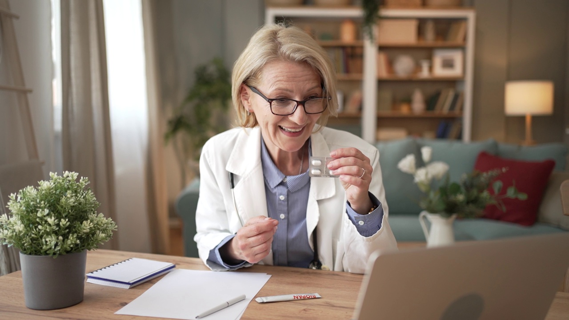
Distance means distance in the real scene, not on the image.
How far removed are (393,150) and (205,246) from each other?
231 centimetres

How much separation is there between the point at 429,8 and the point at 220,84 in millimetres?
2311

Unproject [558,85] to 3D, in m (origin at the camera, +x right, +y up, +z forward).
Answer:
(3.05, 0.83, 4.86)

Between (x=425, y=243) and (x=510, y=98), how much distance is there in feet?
7.79

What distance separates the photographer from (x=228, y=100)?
4531mm

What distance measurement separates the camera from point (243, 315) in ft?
2.78

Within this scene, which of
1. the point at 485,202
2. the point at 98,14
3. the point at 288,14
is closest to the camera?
the point at 485,202

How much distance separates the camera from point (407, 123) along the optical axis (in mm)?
5031

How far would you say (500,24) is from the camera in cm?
480

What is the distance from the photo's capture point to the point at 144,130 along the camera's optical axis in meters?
3.46

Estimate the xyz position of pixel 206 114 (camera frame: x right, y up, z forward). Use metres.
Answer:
(-0.81, 0.47, 4.49)

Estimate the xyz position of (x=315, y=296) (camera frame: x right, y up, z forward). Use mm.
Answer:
(67, -292, 934)

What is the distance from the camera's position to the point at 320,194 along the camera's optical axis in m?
1.34

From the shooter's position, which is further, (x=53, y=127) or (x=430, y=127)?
(x=430, y=127)

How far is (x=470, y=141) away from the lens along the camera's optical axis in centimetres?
490

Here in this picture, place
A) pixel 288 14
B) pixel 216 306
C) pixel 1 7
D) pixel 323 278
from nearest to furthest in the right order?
1. pixel 216 306
2. pixel 323 278
3. pixel 1 7
4. pixel 288 14

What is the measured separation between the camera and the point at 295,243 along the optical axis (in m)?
1.37

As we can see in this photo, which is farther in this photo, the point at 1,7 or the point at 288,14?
the point at 288,14

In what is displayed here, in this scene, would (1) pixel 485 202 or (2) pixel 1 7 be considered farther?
(1) pixel 485 202

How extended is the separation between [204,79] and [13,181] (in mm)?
2942

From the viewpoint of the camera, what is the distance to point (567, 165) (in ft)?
12.0

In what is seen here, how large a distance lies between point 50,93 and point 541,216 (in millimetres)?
2985

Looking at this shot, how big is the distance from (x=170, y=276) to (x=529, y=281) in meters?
0.78
